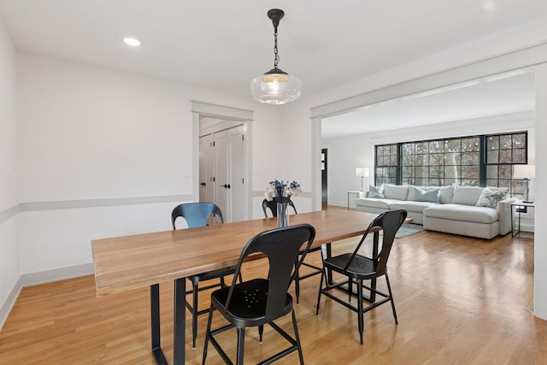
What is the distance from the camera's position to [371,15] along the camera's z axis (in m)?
2.13

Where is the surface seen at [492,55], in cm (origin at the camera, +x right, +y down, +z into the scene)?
(193, -111, 239)

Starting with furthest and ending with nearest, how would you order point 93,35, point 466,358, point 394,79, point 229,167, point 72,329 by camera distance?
point 229,167 > point 394,79 > point 93,35 > point 72,329 > point 466,358

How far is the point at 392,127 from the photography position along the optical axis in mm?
7242

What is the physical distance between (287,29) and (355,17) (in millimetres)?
552

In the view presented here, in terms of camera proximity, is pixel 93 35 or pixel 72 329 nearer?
pixel 72 329

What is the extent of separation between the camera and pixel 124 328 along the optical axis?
6.72 ft

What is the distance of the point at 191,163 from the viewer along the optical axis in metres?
3.76

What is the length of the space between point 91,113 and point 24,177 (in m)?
0.93

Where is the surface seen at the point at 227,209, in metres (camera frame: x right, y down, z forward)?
(-0.86, 0.52, 5.12)

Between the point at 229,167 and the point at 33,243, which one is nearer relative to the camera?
the point at 33,243

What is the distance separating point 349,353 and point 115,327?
5.62ft

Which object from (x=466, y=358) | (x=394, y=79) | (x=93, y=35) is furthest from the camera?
(x=394, y=79)

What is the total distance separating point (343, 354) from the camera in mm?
1763

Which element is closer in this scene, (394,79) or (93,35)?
(93,35)

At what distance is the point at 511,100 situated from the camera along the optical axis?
453 centimetres

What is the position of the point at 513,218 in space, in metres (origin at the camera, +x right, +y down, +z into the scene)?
(4.62, 0.69, 5.23)

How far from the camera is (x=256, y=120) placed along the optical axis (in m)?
4.45

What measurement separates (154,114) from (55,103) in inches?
38.8

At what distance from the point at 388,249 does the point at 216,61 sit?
8.30 feet

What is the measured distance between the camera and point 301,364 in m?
1.52

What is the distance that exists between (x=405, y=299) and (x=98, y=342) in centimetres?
252

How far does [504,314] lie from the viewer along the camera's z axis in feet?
7.37
